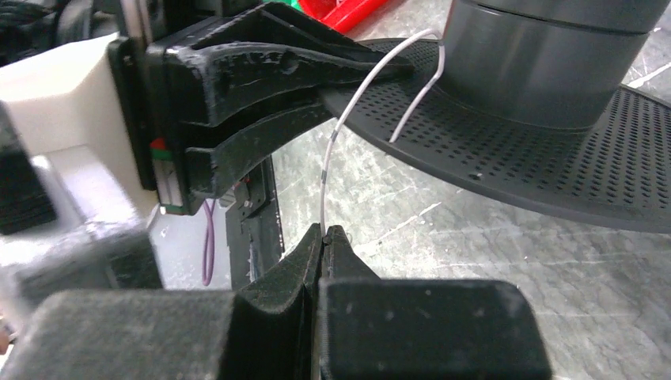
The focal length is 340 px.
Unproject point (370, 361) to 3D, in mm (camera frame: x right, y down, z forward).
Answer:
(2, 15, 29)

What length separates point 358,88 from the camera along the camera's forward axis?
0.502 ft

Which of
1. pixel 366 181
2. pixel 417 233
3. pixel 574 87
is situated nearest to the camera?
pixel 574 87

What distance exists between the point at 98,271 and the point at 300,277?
0.042 metres

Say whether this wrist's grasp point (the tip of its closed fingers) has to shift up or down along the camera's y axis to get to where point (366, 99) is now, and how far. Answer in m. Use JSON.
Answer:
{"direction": "up", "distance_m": 0.057}

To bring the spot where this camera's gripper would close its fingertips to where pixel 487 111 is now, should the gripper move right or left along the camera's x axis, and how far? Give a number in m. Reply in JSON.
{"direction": "right", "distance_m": 0.069}

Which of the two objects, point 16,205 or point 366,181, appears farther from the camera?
point 366,181

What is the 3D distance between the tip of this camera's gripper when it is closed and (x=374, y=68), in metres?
0.075

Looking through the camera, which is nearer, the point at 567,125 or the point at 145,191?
the point at 145,191

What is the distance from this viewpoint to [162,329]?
31 millimetres

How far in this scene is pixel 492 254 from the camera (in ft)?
0.897

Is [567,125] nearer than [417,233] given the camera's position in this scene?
Yes

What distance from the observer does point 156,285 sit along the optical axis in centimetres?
7.6

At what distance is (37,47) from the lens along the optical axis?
0.385 feet

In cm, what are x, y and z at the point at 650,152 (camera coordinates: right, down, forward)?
(12.3, -1.4, 13.5)

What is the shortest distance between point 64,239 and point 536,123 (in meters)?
0.158

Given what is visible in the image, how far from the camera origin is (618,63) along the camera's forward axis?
13.0cm

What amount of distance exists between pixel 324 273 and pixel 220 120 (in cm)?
5.7

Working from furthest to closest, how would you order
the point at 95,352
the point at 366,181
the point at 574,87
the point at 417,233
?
the point at 366,181, the point at 417,233, the point at 574,87, the point at 95,352

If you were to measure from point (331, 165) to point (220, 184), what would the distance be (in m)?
0.321

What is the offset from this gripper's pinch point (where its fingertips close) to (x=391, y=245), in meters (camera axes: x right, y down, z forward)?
(0.055, 0.037, 0.192)

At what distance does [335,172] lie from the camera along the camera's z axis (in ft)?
1.414

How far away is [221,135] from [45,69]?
47 millimetres

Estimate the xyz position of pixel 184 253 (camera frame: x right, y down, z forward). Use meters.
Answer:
(-0.298, 0.124, 0.649)

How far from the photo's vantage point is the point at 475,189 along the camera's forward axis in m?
0.103

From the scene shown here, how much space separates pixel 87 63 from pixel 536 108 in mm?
154

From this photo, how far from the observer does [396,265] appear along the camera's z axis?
0.330 metres
